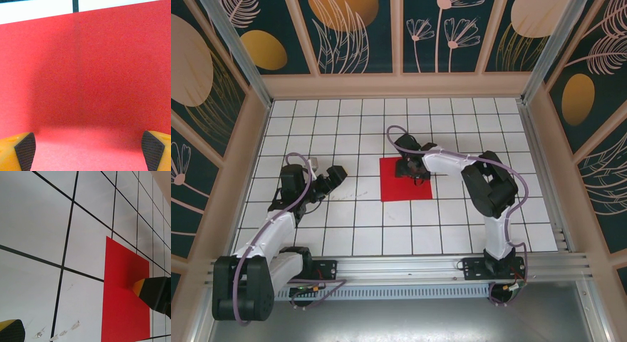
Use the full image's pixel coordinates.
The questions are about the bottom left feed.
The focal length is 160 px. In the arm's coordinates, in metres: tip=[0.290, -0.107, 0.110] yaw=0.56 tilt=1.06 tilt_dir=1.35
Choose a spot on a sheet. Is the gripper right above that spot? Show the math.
Sheet: pixel (123, 304)
Spot straight below the gripper: (19, 316)
Offset right in the picture ≈ 0.198 m
Offset up in the picture ≈ 0.011 m
Picture right, in the arm's axes = (cos(yaw), sin(yaw)) = (cos(0.56), sin(0.56)) = (0.847, 0.531)
Picture up, in the arm's axes = (-sin(yaw), cos(yaw)) = (-0.531, 0.847)
Move = offset right × picture right + offset up × picture up = 0.198 × (0.847, 0.531) + 0.011 × (-0.531, 0.847) = (0.162, 0.114) m
New position = tip + move = (0.290, -0.107) + (0.162, 0.114) = (0.452, 0.007) m
Length of the move = √(0.162² + 0.114²) = 0.198 m
Lined up (within 0.02 m)? 0.198 ≥ 0.02, so no
